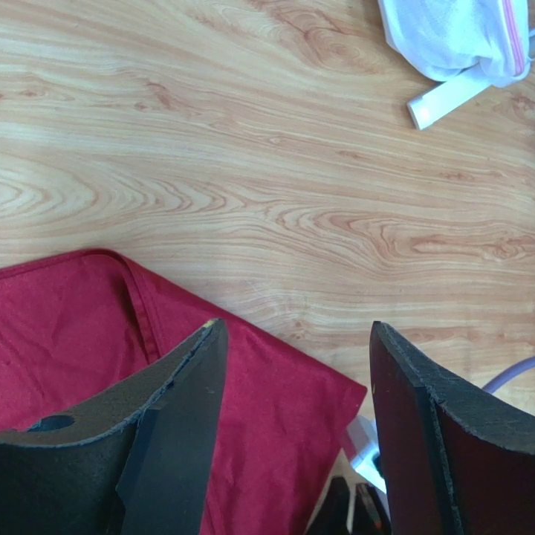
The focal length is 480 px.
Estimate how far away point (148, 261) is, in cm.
36.8
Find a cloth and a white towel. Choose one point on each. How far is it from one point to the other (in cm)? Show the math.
Cloth: at (41, 329), depth ~ 32.9 cm
White towel: at (450, 36), depth ~ 44.1 cm
Difference across the image ~ 40.7 cm
Depth difference = 44.1 - 32.9 = 11.2 cm
Distance = sqrt(difference across the image**2 + depth difference**2) = sqrt(40.7**2 + 11.2**2) = 42.2 cm
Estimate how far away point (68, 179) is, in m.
0.34
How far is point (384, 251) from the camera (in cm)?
48.5
